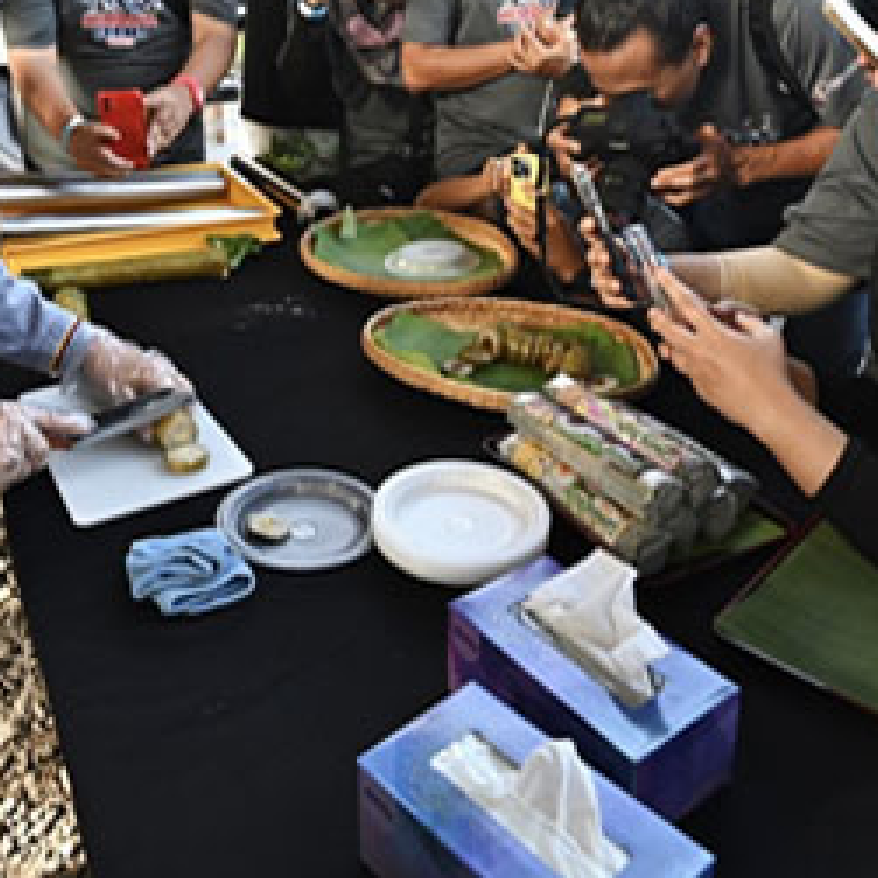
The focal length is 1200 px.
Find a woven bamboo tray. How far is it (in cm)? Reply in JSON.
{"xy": [501, 313], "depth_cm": 156.4}
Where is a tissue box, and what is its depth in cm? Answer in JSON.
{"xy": [585, 708], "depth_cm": 82.3}
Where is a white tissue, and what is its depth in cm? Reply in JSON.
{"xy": [540, 806], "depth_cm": 74.3}
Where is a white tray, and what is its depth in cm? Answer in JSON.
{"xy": [134, 470], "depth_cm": 125.1}
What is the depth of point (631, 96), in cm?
182.8
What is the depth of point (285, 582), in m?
1.09
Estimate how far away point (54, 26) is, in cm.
225.5
